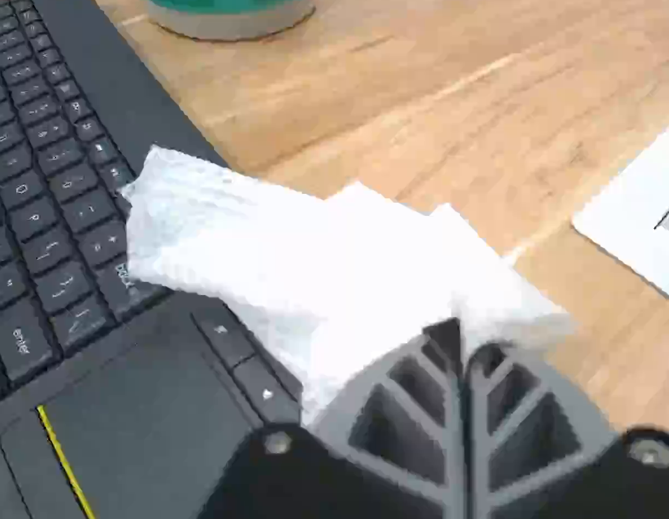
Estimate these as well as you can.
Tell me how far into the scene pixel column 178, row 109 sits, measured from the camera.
Looks like 236mm.

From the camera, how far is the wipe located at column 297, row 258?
Around 161mm.

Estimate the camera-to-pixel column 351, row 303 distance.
Close to 150mm.

